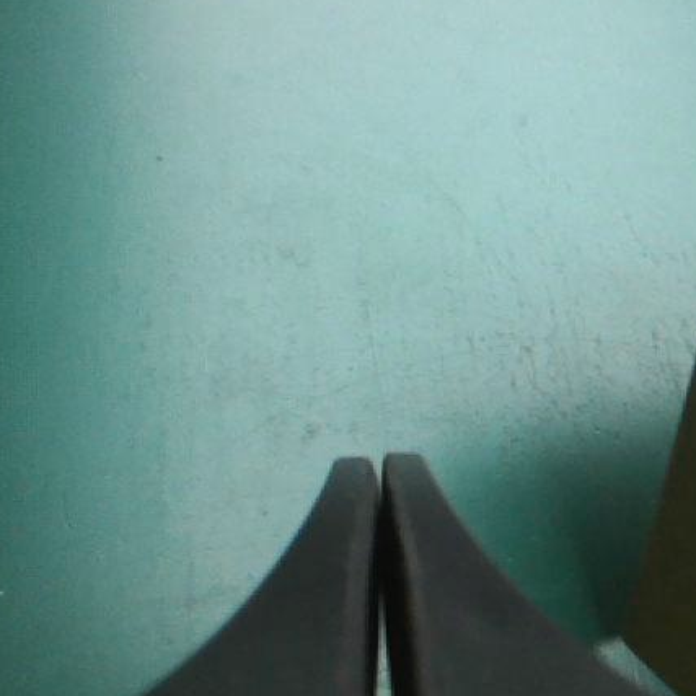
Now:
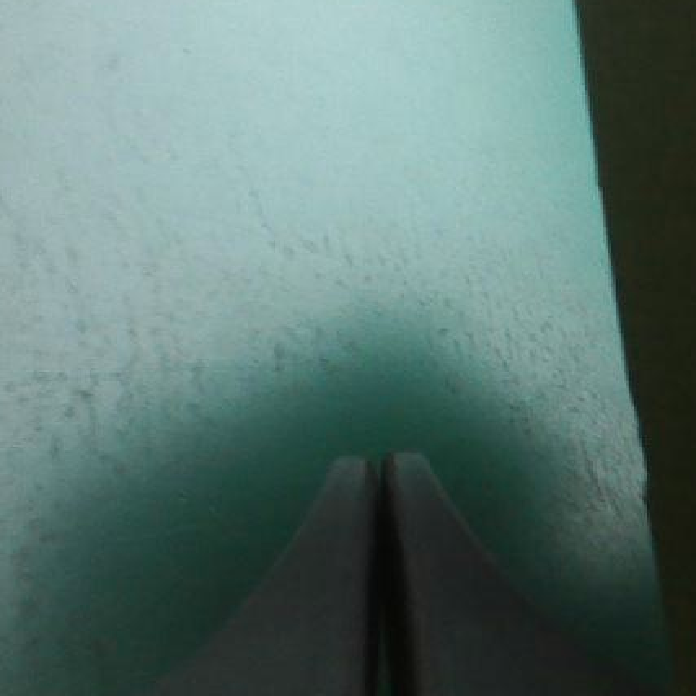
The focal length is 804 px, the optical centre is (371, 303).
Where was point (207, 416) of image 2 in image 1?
[608, 375]
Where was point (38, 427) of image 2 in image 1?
[501, 367]
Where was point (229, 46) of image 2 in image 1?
[601, 106]
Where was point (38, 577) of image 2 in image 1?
[512, 464]
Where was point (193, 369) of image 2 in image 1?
[595, 340]
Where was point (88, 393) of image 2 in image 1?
[530, 349]
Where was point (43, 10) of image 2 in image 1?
[477, 86]
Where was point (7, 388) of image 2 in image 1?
[481, 339]
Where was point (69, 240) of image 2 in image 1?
[507, 244]
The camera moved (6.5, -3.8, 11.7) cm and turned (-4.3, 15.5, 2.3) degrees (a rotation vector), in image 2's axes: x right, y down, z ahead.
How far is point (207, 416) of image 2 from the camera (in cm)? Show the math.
Same point in image 1: (608, 375)
Lens distortion: small
Corrected for the turn = (608, 375) rotated by (4.3, -15.5, -2.3) degrees = (385, 308)
Parallax in x = 385 - 207 = 178 px
Pixels from centre = 385 - 371 = 14 px
Depth = (focal length * move right - pixels from centre * move ahead) / parallax = (804 * 6.5 - 14 * 11.7) / 178 = (5226 - 163.8) / 178 = 5062.2 / 178 = 28.4 cm
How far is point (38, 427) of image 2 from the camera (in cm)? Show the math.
Same point in image 1: (501, 367)
Lens distortion: small
Corrected for the turn = (501, 367) rotated by (4.3, -15.5, -2.3) degrees = (283, 305)
Parallax in x = 283 - 38 = 245 px
Pixels from centre = 283 - 371 = -88 px
Depth = (focal length * move right - pixels from centre * move ahead) / parallax = (804 * 6.5 - (-88) * 11.7) / 245 = (5226 - (-1029.6)) / 245 = 6255.6 / 245 = 25.5 cm
